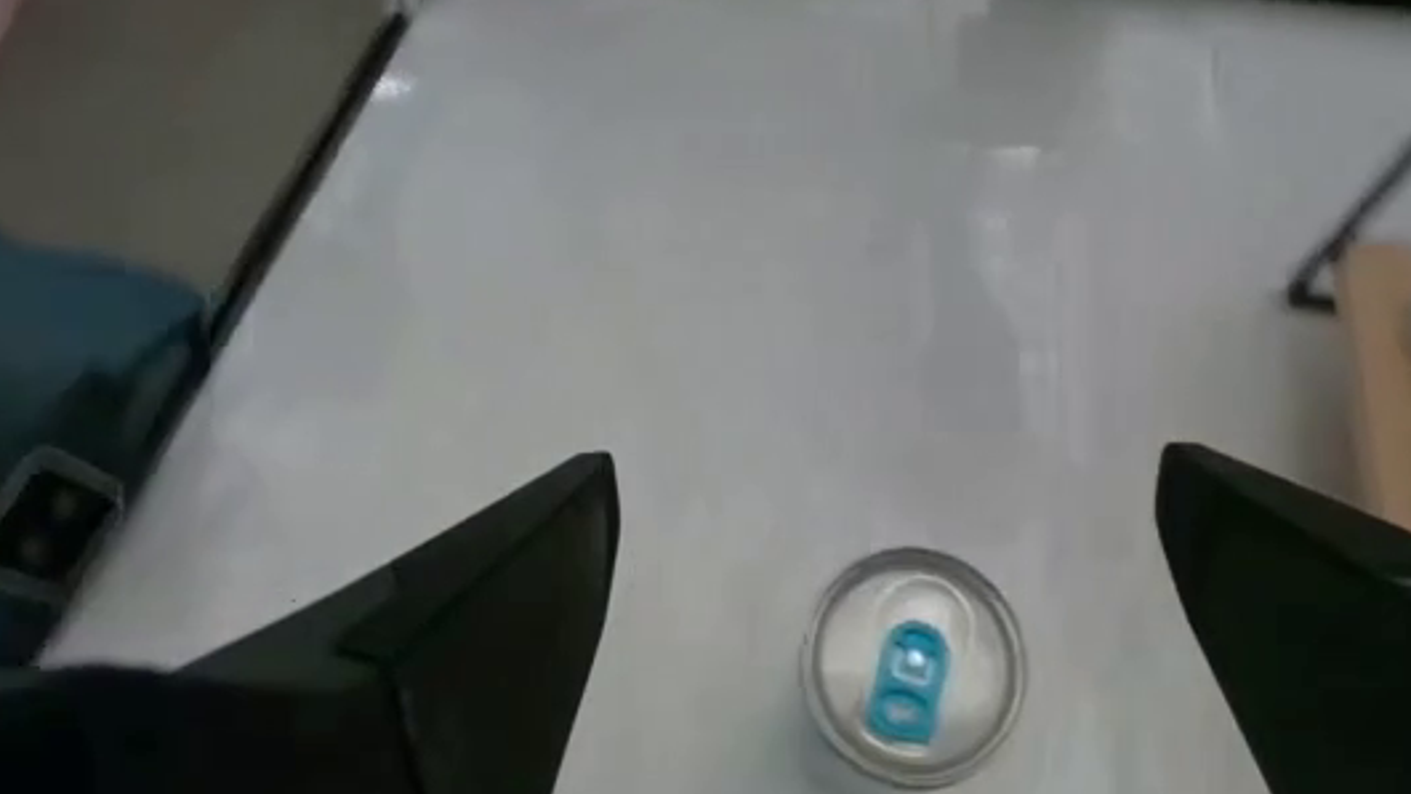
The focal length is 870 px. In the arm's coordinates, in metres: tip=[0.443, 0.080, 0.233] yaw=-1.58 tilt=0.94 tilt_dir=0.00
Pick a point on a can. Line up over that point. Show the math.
Can: pixel (909, 648)
Spot straight below the gripper: (863, 691)
Gap right in the image ≈ 0.011 m
Gap up in the image ≈ 0.009 m
Image right, in the arm's axes = (cos(yaw), sin(yaw)) = (cos(-1.58), sin(-1.58)) = (-0.009, -1.000)
Image up, in the arm's axes = (-sin(yaw), cos(yaw)) = (1.000, -0.009)
Move = gap right * image right + gap up * image up = 0.011 * (-0.009, -1.000) + 0.009 * (1.000, -0.009) = (0.009, -0.011) m
Target = tip + move = (0.443, 0.080) + (0.009, -0.011) = (0.452, 0.069) m
Length of the move = sqrt(0.009^2 + (-0.011)^2) = 0.014 m
Lined up to begin with (within 0.02 m)? 0.014 < 0.02, so yes
